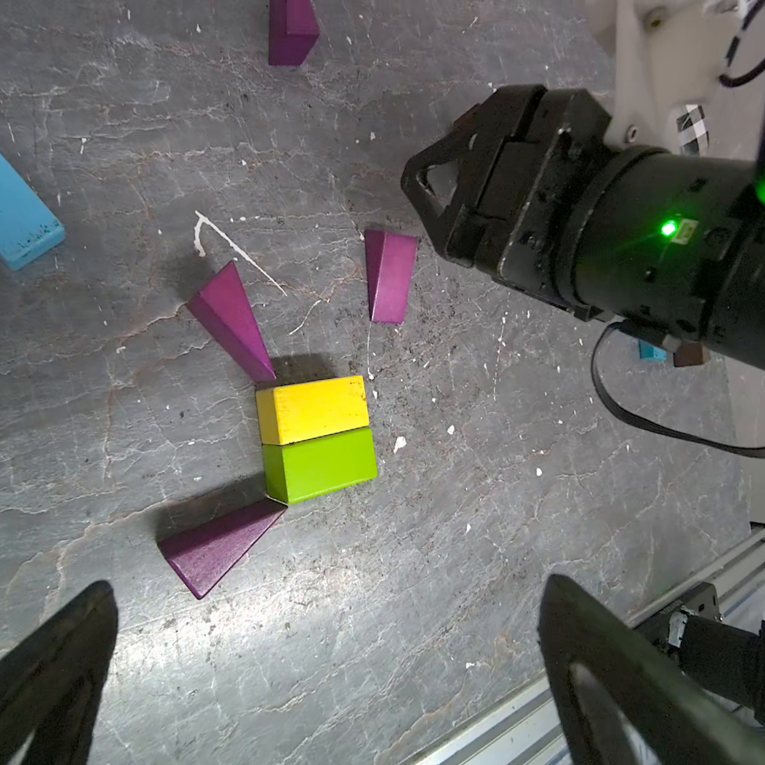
How far ahead along the tool axis is the yellow block from the TCP, in inches? Leave out the unit. -> 5.7
Measured only along the gripper's pointing direction, how far away from the fingertips is the green brick, in inches? Leave out the unit. -> 5.0
how far is the green brick off the gripper centerline, left or right, in inches? -> left: 0.2
Where is the yellow block left-right relative to the gripper fingers, and how far, in inches? -> left: 0.1
